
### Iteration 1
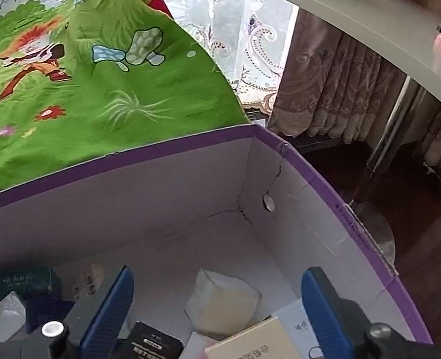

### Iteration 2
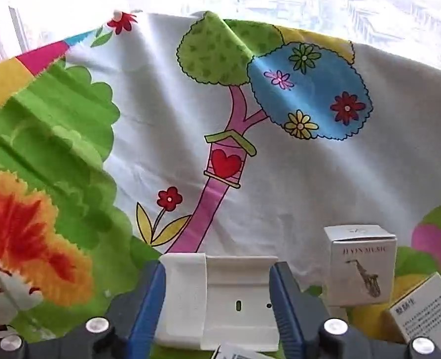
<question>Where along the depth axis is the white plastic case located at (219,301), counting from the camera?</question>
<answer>0.194 m.</answer>
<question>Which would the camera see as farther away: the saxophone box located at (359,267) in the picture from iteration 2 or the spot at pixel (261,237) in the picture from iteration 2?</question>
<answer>My answer is the spot at pixel (261,237) in the picture from iteration 2.</answer>
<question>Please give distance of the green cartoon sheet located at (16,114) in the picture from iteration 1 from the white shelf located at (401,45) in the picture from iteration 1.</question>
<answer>Somewhere around 0.401 m.</answer>
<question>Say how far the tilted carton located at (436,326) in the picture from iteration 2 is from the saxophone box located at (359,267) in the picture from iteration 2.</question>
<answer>approx 0.063 m</answer>
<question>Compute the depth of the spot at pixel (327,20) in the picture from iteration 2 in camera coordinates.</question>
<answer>0.229 m from the camera.</answer>
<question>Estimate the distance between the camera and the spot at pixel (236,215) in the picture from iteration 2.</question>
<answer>It's roughly 0.212 m from the lens.</answer>
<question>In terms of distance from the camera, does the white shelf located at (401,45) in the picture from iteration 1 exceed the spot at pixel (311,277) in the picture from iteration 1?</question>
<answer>yes</answer>
